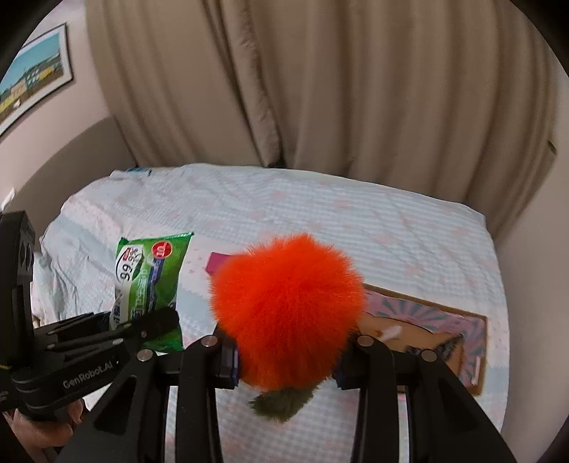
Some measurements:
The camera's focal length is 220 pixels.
Q1. Need to know the nearer one: point (127, 323) or the open cardboard box at (437, 331). Answer in JSON.
A1. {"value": "point (127, 323)"}

Q2. how much deeper in the frame is point (137, 187) than the fluffy orange plush ball at (288, 313)
[metres] Answer in JSON.
A2. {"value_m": 0.814}

Q3. Depth estimate for point (459, 234), please. [metres] Answer in JSON.
A3. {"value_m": 0.503}

Q4. Along the viewing direction, how far away is point (232, 68)? [metres] Answer in JSON.
A4. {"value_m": 0.587}

Q5. Need depth of point (395, 231) from the camera. [metres] Answer in JSON.
A5. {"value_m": 0.552}

Q6. Tell me if point (283, 317) is beyond 0.03 meters from the camera. Answer in JSON.
A6. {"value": true}

Q7. So how far away from us is point (297, 76) in this picture? [metres] Answer in JSON.
A7. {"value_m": 0.602}

Q8. For the log: distance between the fluffy orange plush ball at (288, 313) and the open cardboard box at (437, 331)? [metres] Answer in JSON.
A8. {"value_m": 0.462}

